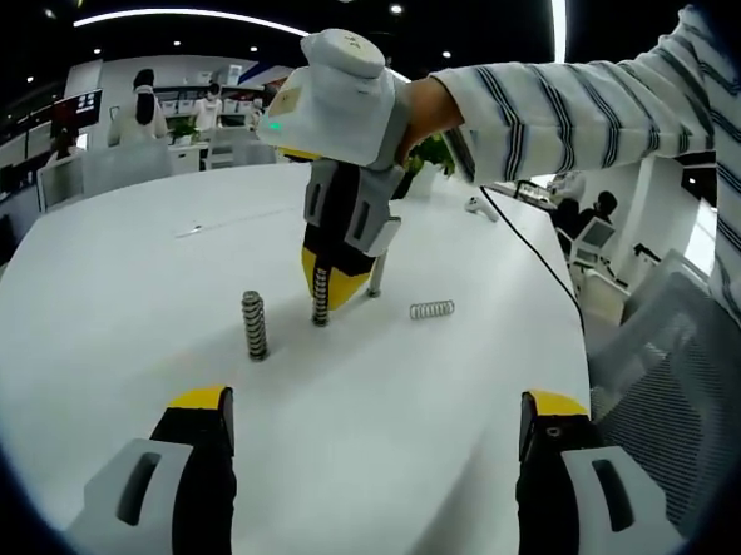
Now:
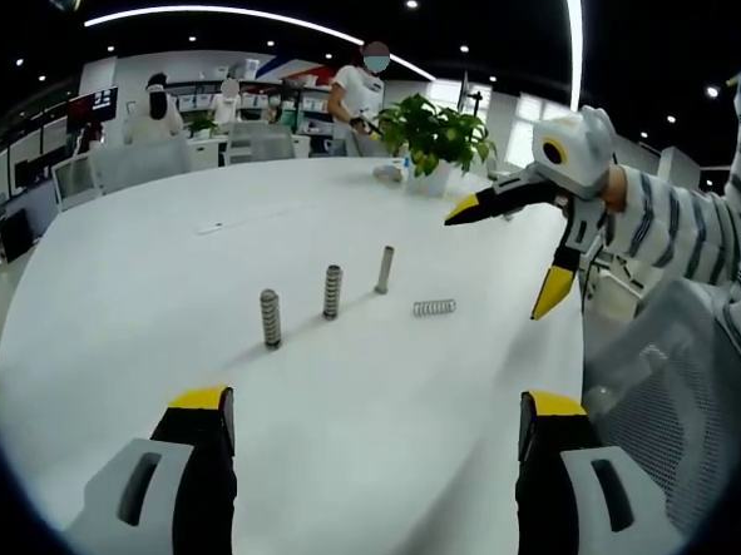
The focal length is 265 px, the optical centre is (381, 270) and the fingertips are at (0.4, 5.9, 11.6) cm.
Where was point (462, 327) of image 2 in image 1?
[461, 329]
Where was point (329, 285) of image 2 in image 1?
[317, 289]
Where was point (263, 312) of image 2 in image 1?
[246, 318]
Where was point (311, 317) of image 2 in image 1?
[300, 323]
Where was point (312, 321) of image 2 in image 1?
[301, 327]
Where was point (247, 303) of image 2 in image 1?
[228, 309]
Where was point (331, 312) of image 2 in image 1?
[322, 318]
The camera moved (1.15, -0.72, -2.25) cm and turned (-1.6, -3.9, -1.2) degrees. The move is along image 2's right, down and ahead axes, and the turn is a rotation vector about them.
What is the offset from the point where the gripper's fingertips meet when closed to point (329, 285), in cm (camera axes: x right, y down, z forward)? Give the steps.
In image 1: (317, 289)
Lens distortion: small
With the camera's turn undone = (317, 289) rotated by (1.6, 3.9, 1.2) degrees = (336, 280)
Shift in x = 336 - 329 = 7 px, too small to triangulate
Estimated depth ≈ 24.4 cm
Right of the camera = (x - centre x) * depth / focal length = (329 - 381) * 24.4 / 265 = -4.8 cm
Down from the camera = (y - centre y) * depth / focal length = (285 - 270) * 24.4 / 265 = 1.4 cm
Offset = (right, down, depth) - fingertips = (-4.8, 1.4, 24.4) - (0.4, 5.9, 11.6) = (-5.2, -4.5, 12.8) cm
Is that point where the fingertips would close? no
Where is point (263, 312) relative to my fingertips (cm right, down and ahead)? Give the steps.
In image 1: (246, 318)
Lens distortion: too large to triangulate
Estimated depth ≈ 19.3 cm
Right of the camera ≈ -9.3 cm
Down from the camera ≈ 3.3 cm
Offset = (right, down, depth) - fingertips = (-9.3, 3.3, 19.3) - (0.4, 5.9, 11.6) = (-9.7, -2.6, 7.7) cm
Is that point where the fingertips would close? no
